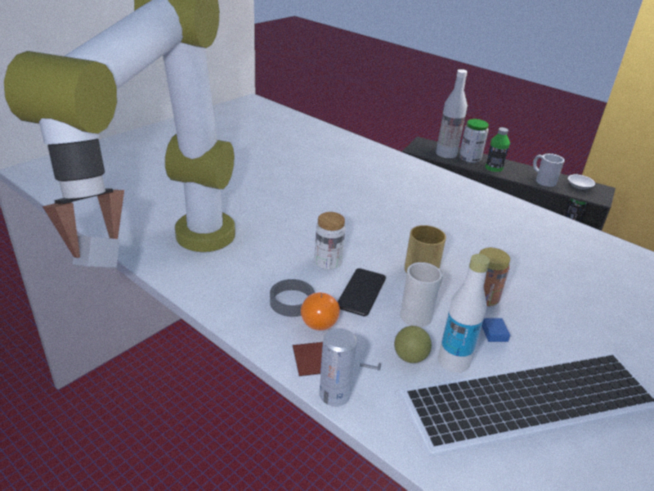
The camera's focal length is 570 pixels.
the jar at (x=329, y=240) distance to camera - 121.8 centimeters
distance camera to the block at (x=495, y=330) - 110.5 centimeters
real distance the ball at (x=413, y=344) to the jar at (x=329, y=240) - 31.5 centimeters
